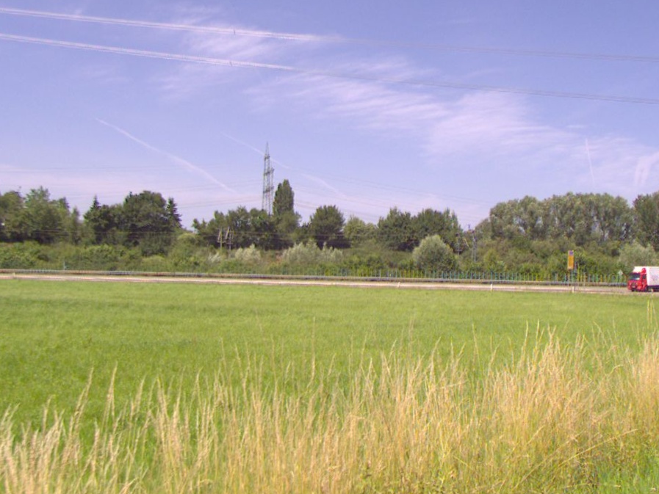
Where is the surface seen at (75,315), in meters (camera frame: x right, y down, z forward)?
(-11.07, 2.91, 32.24)

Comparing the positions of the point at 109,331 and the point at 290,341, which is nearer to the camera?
the point at 290,341

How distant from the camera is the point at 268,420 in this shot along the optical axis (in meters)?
12.6

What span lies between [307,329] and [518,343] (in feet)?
28.4

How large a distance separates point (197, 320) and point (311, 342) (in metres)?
8.36

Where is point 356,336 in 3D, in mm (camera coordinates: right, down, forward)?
(1086, 3334, 28005)

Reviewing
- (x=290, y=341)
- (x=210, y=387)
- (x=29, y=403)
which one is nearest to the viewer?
(x=29, y=403)

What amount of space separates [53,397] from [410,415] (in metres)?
7.25

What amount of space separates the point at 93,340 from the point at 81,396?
8972 millimetres

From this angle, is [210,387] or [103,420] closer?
[103,420]

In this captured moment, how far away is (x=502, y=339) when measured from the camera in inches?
1112

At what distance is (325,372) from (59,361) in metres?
7.46

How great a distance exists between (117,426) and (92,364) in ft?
25.4

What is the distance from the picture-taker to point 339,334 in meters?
28.8

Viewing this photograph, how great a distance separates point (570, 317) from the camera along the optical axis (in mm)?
41884

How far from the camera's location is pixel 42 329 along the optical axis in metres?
27.2

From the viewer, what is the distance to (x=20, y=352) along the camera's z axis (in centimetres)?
2051

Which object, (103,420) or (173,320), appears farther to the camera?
(173,320)

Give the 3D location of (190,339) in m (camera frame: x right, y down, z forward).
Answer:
(-4.62, 2.99, 24.49)

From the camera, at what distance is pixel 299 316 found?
3642cm

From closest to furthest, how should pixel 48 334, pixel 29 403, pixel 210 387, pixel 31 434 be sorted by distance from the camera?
pixel 31 434, pixel 29 403, pixel 210 387, pixel 48 334

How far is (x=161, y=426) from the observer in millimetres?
12050

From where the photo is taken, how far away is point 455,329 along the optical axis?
105 feet
